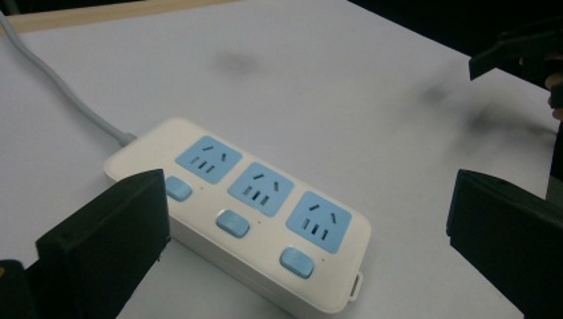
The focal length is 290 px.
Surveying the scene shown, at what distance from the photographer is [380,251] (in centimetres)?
20.6

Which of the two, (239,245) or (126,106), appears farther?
(126,106)

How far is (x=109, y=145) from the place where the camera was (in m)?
0.23

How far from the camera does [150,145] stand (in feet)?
0.65

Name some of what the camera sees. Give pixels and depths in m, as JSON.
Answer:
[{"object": "strip", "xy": [252, 205], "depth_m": 0.178}]

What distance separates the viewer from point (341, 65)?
1.290 ft

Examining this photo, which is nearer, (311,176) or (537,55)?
(311,176)

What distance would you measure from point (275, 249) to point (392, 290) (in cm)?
8.8

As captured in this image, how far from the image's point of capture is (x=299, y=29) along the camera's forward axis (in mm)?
448

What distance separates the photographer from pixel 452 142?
316mm

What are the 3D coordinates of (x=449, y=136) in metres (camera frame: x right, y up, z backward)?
(0.190, 0.027, -0.324)

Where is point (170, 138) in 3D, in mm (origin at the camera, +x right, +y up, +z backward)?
(-79, 15, -204)

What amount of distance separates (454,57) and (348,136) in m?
0.34

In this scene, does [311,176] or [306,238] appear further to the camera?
[311,176]

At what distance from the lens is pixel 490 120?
367mm

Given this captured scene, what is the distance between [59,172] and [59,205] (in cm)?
2.9

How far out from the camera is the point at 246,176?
192 millimetres

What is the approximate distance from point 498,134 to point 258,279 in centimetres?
34.8
